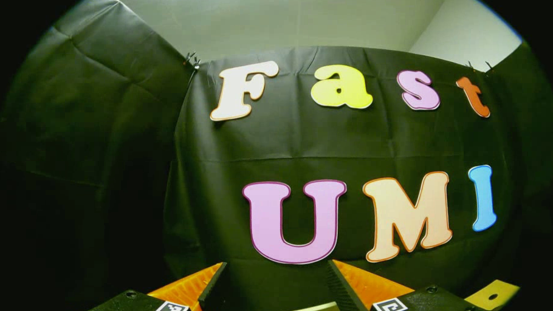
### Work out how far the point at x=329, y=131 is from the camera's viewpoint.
598 mm

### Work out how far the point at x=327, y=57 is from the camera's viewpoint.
709 mm

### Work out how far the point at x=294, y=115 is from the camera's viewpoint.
637 mm

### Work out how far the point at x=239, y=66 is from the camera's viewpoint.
772 mm

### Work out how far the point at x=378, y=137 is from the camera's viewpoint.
564 mm

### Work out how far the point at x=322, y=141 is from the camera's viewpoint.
590 mm

